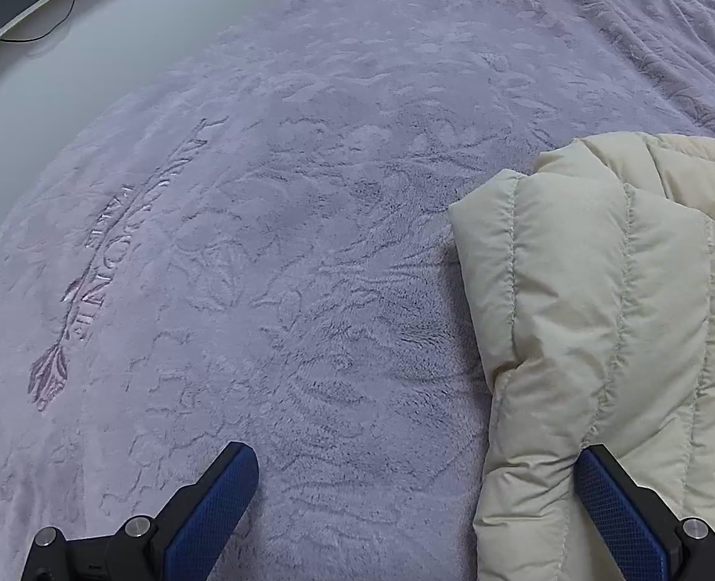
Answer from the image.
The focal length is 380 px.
<question>Camera-wise, the surface at x=288, y=482 or the surface at x=345, y=147, which is closer? Answer in a sentence.</question>
<answer>The surface at x=288, y=482 sits closer.</answer>
<question>Report the depth value at the surface at x=260, y=31. Tell me briefly.</question>
<answer>Approximately 0.432 meters.</answer>
<question>From the camera, how far is the surface at x=565, y=439? Tell me briefly.</question>
<answer>Roughly 0.084 meters from the viewpoint.</answer>
<question>In this image, which is closer: the surface at x=604, y=423 or the surface at x=135, y=452? Tell me briefly.</question>
<answer>Closer: the surface at x=604, y=423</answer>
<question>What's the distance to the surface at x=194, y=330 from the camera position? Answer in a sentence.</question>
<answer>The depth is 0.155 meters.</answer>
